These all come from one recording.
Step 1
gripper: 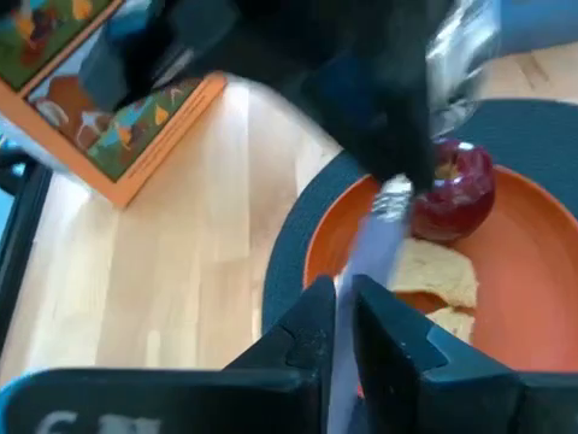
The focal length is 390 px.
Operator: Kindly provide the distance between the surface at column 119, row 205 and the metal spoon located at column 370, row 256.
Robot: 0.352 m
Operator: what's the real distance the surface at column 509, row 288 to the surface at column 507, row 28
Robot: 0.252 m
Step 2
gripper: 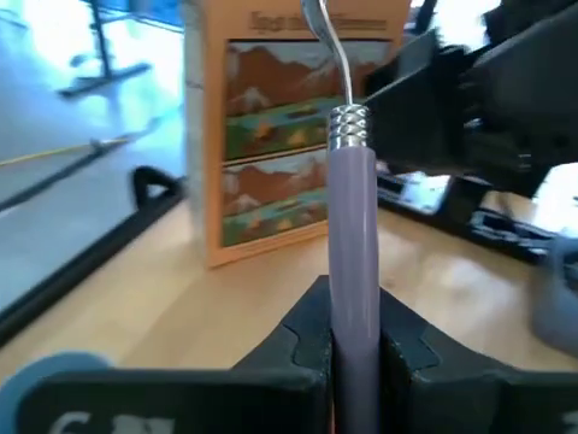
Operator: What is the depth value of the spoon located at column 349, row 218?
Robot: 0.079 m
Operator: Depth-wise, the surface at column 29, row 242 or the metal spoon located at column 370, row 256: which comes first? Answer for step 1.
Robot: The metal spoon located at column 370, row 256
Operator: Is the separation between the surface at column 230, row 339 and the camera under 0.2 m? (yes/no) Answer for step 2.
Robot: No
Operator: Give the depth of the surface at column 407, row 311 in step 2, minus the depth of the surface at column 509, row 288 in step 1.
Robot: -0.194 m
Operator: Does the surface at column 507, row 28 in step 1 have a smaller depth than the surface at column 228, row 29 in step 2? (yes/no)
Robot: No
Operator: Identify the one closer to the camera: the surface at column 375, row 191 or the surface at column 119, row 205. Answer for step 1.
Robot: The surface at column 375, row 191
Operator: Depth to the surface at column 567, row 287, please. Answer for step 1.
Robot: 0.257 m
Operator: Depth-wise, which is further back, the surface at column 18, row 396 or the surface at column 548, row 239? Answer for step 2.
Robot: The surface at column 548, row 239
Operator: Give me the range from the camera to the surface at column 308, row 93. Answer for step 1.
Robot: 0.116 m
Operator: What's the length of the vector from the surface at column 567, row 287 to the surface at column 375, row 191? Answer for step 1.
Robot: 0.153 m
